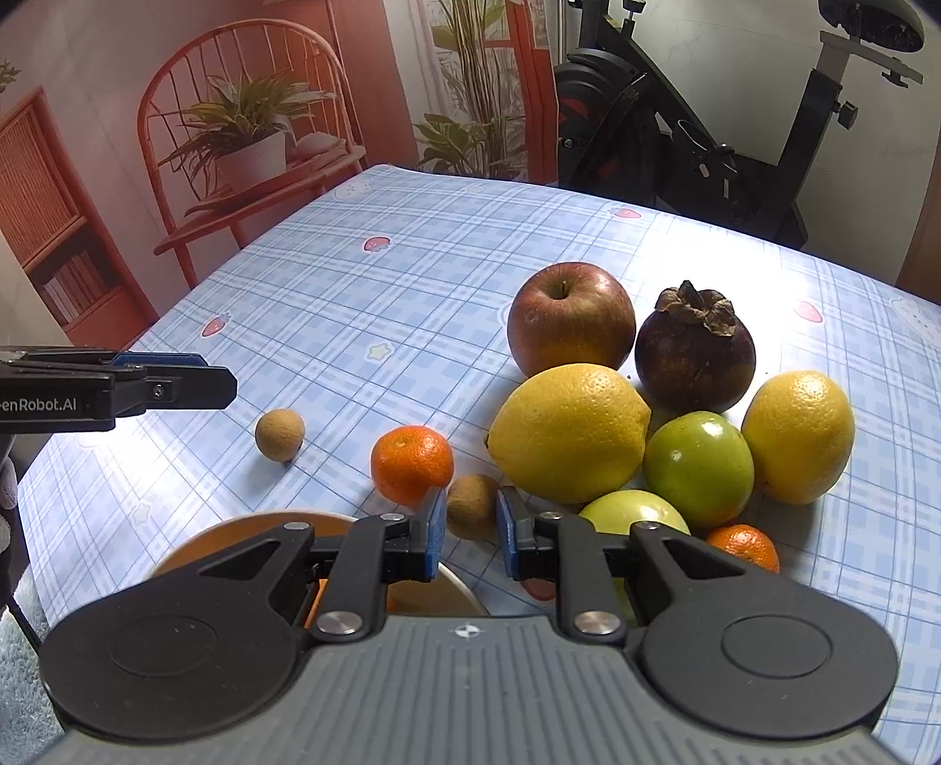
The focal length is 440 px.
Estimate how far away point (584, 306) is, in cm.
18.6
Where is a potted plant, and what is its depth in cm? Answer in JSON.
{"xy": [236, 131], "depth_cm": 61.4}
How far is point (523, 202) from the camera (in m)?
0.385
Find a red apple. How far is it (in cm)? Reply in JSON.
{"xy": [570, 314], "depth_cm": 18.7}
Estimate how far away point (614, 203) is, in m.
0.369
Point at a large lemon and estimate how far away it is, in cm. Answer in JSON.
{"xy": [798, 428], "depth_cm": 13.3}
